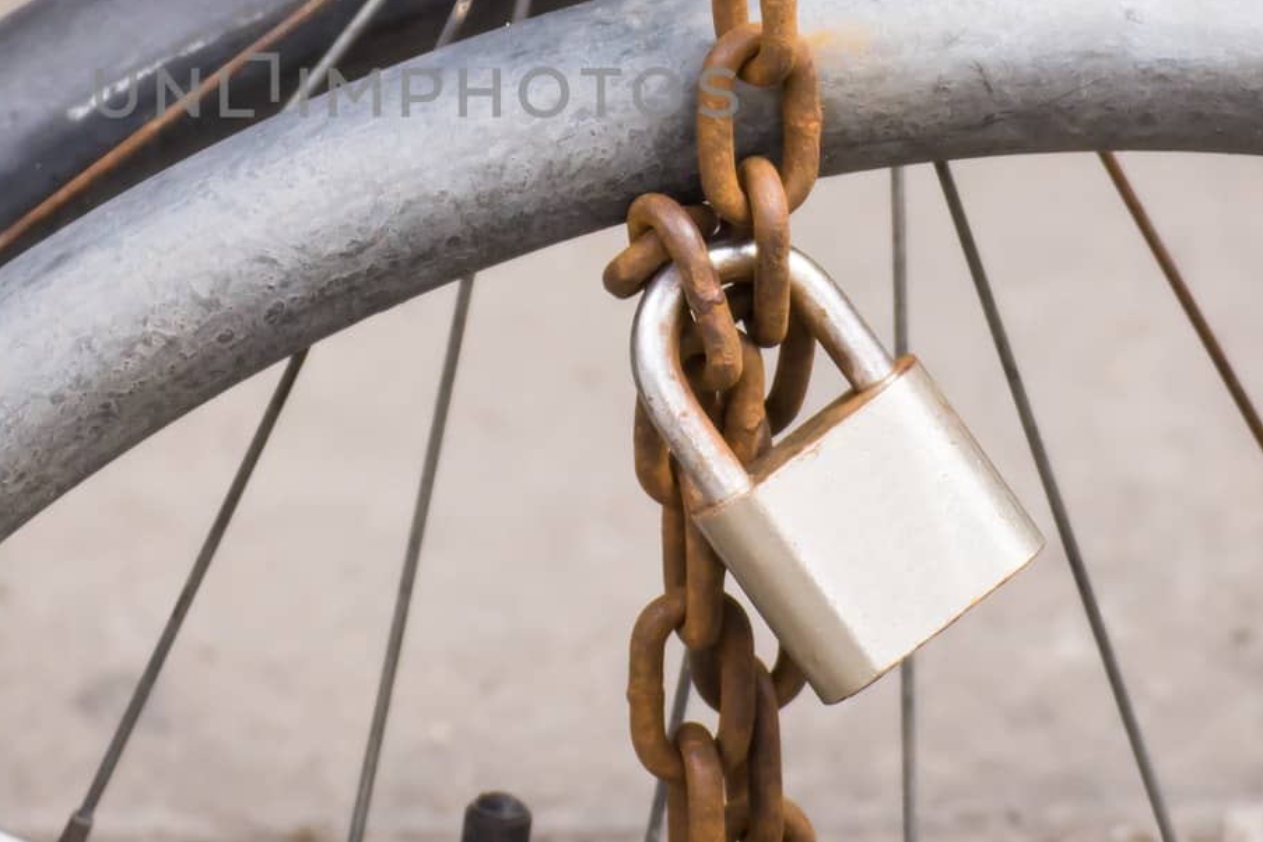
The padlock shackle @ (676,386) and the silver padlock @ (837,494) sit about 28 millimeters from each other.
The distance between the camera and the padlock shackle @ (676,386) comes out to 508 millimeters.
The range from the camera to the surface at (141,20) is 659 millimeters.
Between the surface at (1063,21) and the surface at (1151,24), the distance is 13 millimeters.
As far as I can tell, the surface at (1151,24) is 537 millimeters from the camera.
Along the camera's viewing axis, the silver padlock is 508 millimeters out.
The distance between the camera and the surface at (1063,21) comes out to 538 millimeters.
